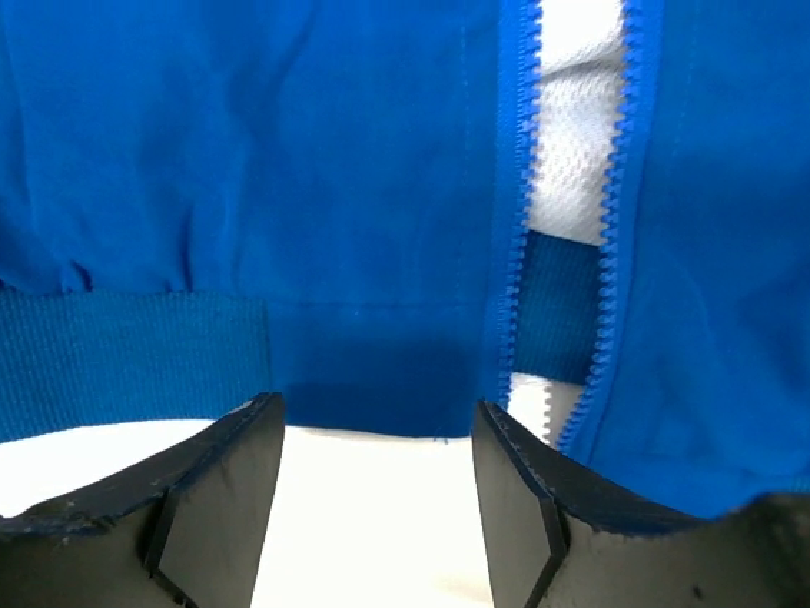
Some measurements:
end effector lateral offset to the zipper teeth at (627, 108) = 2 inches right
